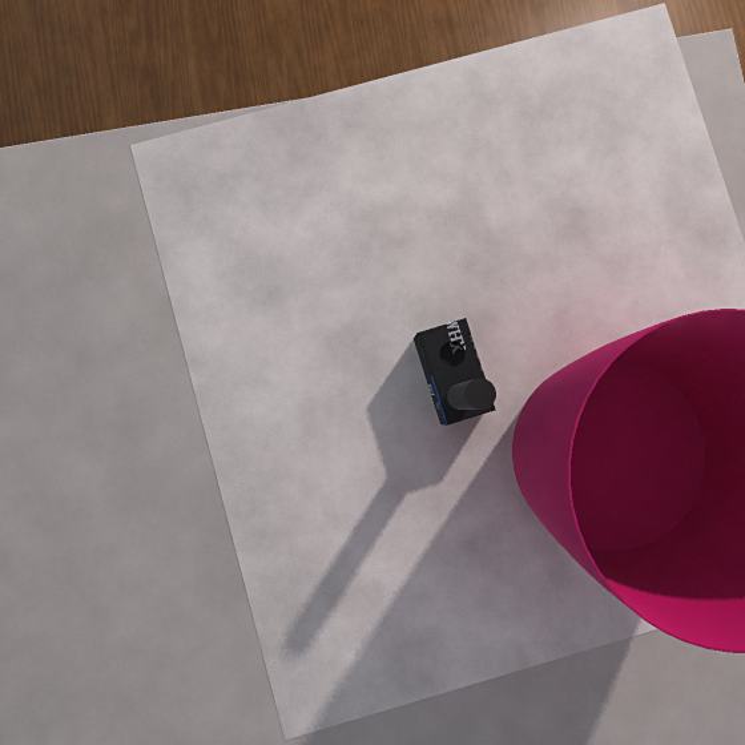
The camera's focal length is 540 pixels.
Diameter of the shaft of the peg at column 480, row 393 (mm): 19
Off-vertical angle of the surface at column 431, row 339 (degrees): 90
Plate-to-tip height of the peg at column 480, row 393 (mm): 70
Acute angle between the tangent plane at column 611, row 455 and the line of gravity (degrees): 90
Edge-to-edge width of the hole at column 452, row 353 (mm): 19
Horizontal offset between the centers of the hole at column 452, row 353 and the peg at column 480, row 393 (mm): 31
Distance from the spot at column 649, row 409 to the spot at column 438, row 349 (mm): 172
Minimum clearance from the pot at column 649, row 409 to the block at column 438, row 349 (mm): 21
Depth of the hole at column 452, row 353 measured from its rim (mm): 7
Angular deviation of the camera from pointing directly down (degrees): 4
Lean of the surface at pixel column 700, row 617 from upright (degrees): 3
